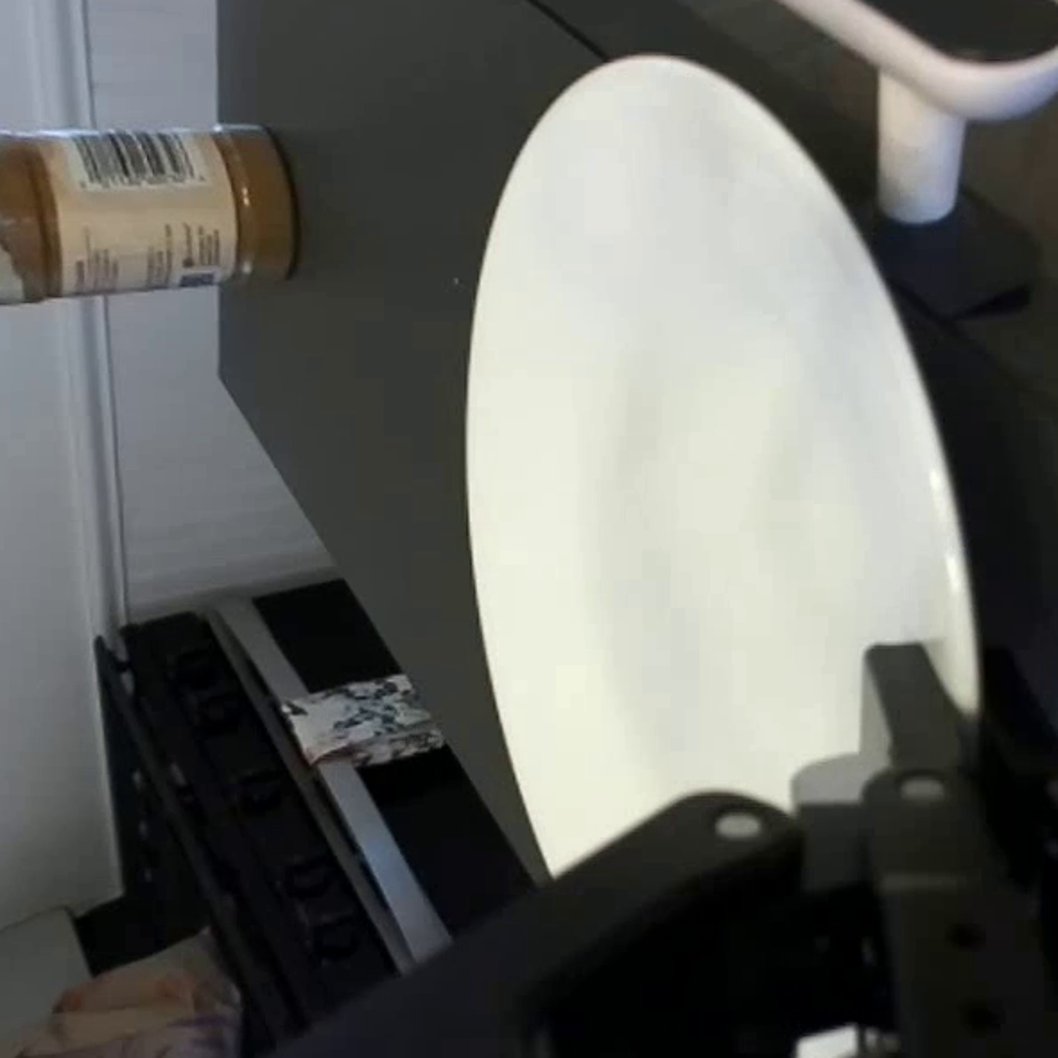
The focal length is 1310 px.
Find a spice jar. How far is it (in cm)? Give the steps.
Position in the image: (81, 216)
Endpoints: (78, 130), (81, 297)
Apparent size = sqrt((81 - 78)^2 + (297 - 130)^2) = 167 px
Actual size: about 4.4 cm
Distance = focal length * actual size / apparent size = 1310 * 4.4 / 167 = 34.5 cm
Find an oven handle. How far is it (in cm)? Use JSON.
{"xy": [933, 27], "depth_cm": 16.5}
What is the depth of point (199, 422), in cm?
170.1
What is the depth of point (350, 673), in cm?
175.3
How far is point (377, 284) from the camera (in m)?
0.334
